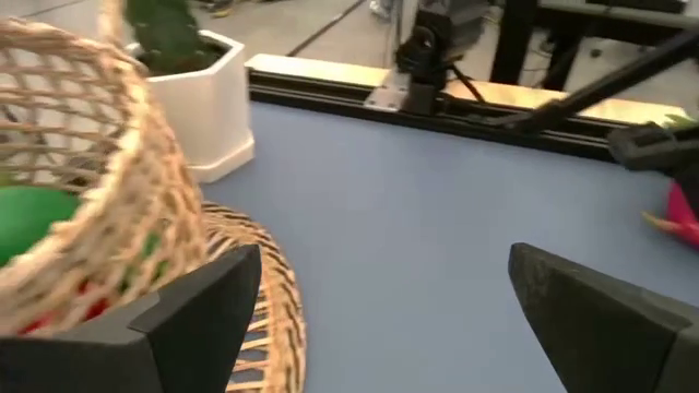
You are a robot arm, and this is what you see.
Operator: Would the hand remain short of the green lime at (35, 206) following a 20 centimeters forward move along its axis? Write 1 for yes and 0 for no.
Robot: 0
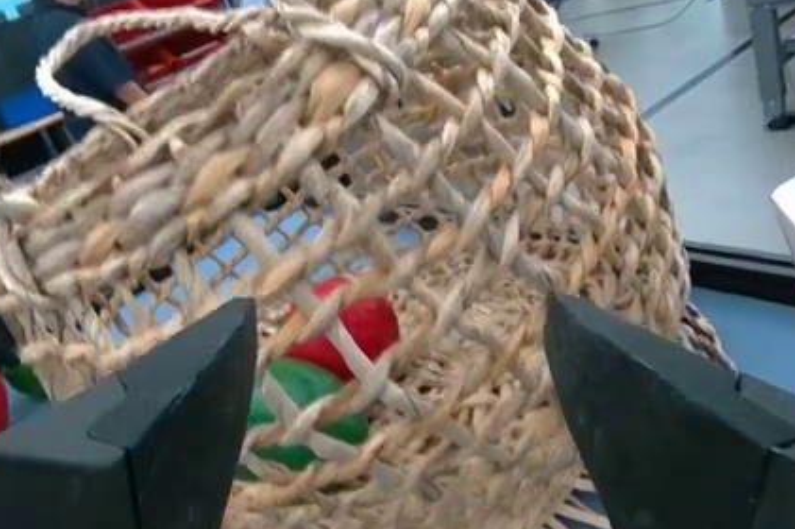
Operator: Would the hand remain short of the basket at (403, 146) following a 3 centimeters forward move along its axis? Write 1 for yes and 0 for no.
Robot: 1
